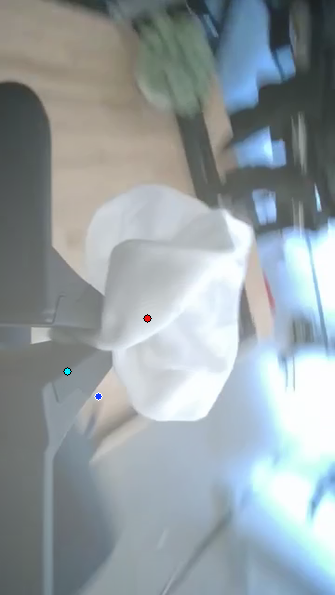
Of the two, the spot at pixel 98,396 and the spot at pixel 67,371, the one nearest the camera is the spot at pixel 67,371.
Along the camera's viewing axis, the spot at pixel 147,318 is 8.5 cm out.
